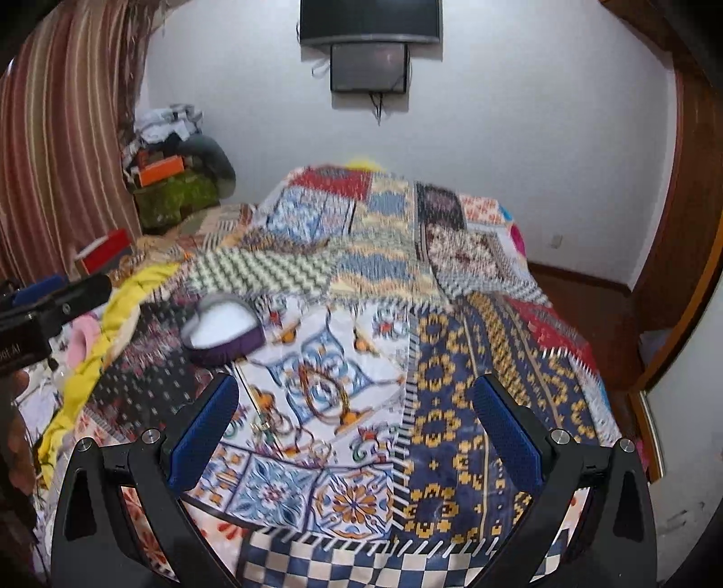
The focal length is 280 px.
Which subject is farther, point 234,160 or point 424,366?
point 234,160

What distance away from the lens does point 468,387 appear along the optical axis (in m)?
0.226

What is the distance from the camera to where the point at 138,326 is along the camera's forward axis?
13.87 inches

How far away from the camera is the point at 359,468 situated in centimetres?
19.1

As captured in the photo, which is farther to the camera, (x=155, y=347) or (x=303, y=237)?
(x=303, y=237)

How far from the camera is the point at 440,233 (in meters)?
0.686

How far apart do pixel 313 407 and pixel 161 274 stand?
0.488m

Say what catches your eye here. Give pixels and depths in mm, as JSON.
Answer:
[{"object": "heart box", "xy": [224, 332], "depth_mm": 306}]

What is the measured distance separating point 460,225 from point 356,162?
975mm

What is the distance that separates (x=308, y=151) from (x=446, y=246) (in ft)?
3.908

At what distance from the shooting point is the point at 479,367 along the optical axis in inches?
9.42

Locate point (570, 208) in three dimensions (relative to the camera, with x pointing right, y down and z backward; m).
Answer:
(1.328, -0.551, -1.248)

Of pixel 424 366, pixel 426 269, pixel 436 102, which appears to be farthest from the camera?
pixel 436 102

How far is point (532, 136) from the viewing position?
3.571ft

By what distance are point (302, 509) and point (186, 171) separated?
176.3cm

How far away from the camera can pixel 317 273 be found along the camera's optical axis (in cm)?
39.7

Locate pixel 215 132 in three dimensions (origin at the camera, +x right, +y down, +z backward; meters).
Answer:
(-0.899, -1.090, -1.439)

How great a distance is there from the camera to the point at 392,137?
51.86 inches
